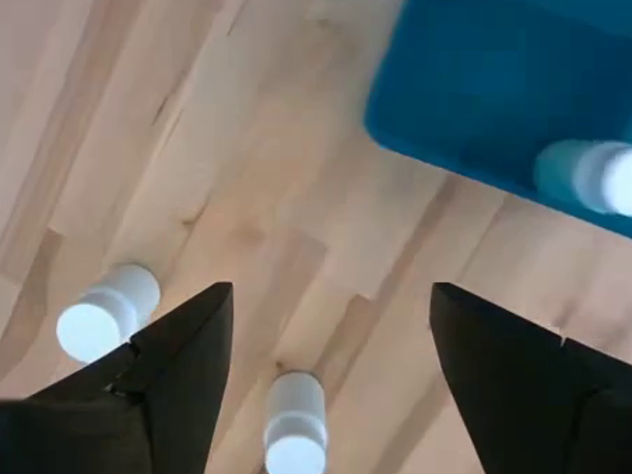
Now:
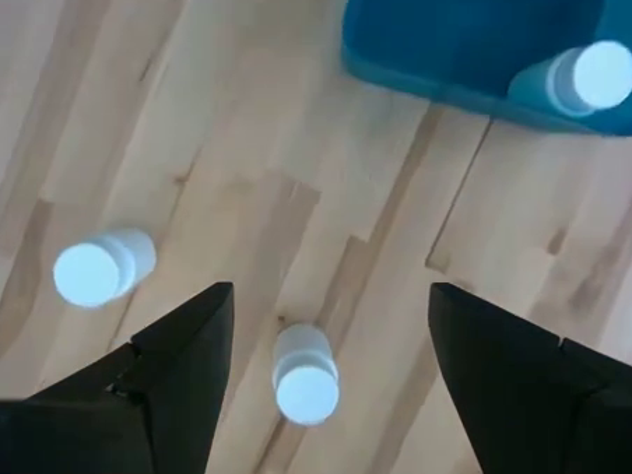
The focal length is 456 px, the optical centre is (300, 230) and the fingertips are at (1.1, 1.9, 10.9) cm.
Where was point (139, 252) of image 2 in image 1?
[140, 297]
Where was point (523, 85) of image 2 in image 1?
[547, 174]
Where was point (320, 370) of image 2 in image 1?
[310, 441]
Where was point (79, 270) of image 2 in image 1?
[79, 327]
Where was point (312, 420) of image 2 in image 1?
out of view
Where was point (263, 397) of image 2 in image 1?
[251, 440]
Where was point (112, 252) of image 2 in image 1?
[112, 308]
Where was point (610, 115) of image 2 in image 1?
out of view
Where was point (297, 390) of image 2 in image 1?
[284, 458]
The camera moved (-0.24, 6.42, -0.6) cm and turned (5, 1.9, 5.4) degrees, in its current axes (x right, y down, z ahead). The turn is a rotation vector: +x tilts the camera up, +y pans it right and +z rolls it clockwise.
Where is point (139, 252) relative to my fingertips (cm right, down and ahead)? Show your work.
Same point in image 1: (140, 297)
Lens distortion: small
Corrected for the turn = (140, 297) rotated by (-5, -1.9, -5.4) degrees = (129, 355)
Shift in y = 355 - 252 = 103 px
Pixels from centre = 355 - 230 = 125 px
Depth = (focal length · move down - pixels from centre · move ahead) / shift = (456 · 6.42 - 125 · (-0.6)) / 103 = (2927.52 - (-75)) / 103 = 3002.52 / 103 = 29.2 cm
Right of the camera = (x - centre x) · depth / focal length = (139 - 300) · 29.2 / 456 = -10.3 cm
Down from the camera = (y - centre y) · depth / focal length = (252 - 230) · 29.2 / 456 = 1.4 cm
From the fingertips = (right, down, depth) - fingertips = (-10.3, 1.4, 29.2) - (1.1, 1.9, 10.9) = (-11.4, -0.5, 18.3) cm
Between the fingers? no
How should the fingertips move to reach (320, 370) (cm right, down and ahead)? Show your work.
Same point in image 1: (310, 441)
Lens distortion: small
Corrected for the turn = (310, 441) rotated by (-5, -1.9, -5.4) degrees = (318, 490)
Shift in y = 490 - 370 = 120 px
Pixels from centre = 490 - 230 = 260 px
Depth = (focal length · move down - pixels from centre · move ahead) / shift = (456 · 6.42 - 260 · (-0.6)) / 120 = (2927.52 - (-156)) / 120 = 3083.52 / 120 = 25.7 cm
Right of the camera = (x - centre x) · depth / focal length = (320 - 300) · 25.7 / 456 = 1.1 cm
Down from the camera = (y - centre y) · depth / focal length = (370 - 230) · 25.7 / 456 = 7.9 cm
From the fingertips = (right, down, depth) - fingertips = (1.1, 7.9, 25.7) - (1.1, 1.9, 10.9) = (0.0, 6.0, 14.8) cm
Between the fingers? no
